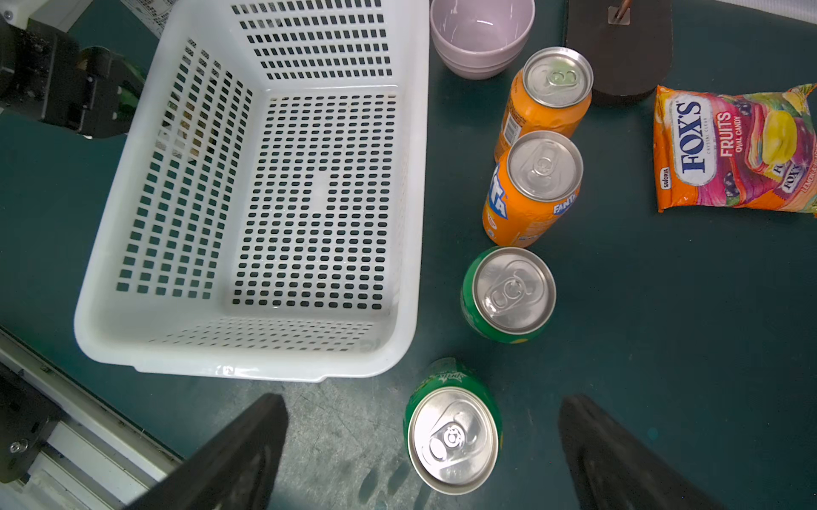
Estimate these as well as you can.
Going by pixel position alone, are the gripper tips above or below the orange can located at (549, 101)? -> below
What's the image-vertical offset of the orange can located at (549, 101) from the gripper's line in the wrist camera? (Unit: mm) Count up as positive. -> +85
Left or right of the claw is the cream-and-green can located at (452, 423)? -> right
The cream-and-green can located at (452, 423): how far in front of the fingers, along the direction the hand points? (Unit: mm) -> 53
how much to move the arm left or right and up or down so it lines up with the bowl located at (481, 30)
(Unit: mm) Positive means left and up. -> [-81, +160]
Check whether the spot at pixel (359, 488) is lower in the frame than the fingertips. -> yes
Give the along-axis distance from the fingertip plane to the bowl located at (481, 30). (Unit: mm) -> 387
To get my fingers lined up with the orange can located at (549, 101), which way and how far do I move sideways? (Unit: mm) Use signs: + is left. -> -108
